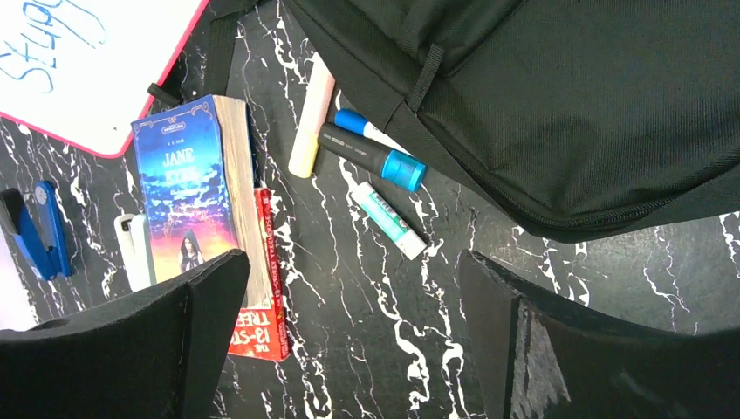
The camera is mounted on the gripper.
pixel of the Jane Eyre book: (185,195)
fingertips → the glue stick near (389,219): 0.188m
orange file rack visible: No
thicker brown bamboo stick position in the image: No thicker brown bamboo stick visible
